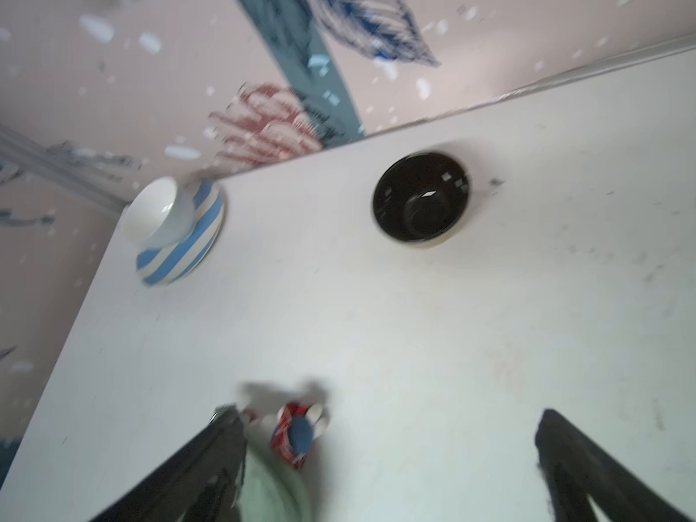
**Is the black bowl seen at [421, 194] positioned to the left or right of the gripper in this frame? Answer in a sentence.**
To line up with the black bowl seen at [421, 194], the gripper must shift right.

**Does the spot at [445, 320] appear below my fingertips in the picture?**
No.

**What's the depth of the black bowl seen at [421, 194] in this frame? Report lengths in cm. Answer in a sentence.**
The estimated depth of the black bowl seen at [421, 194] from the camera is 36.3 centimeters.

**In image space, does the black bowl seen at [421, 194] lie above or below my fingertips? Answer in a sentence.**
In the frame, the black bowl seen at [421, 194] is above the fingertips.

